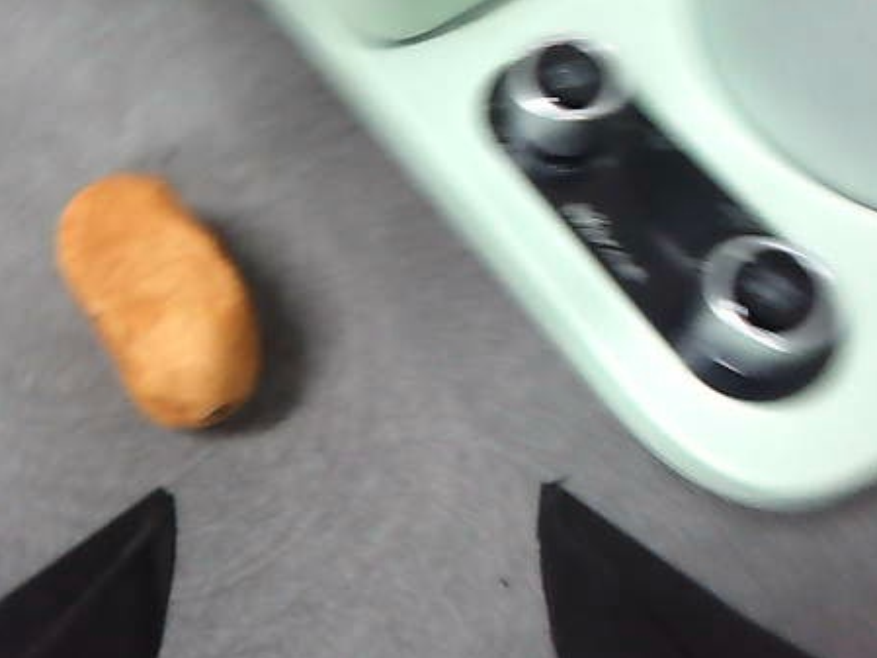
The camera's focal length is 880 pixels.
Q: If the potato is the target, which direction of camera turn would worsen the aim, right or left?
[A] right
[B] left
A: [A] right
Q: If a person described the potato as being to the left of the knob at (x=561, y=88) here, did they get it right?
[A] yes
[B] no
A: [A] yes
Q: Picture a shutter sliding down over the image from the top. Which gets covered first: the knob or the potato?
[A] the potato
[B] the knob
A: [B] the knob
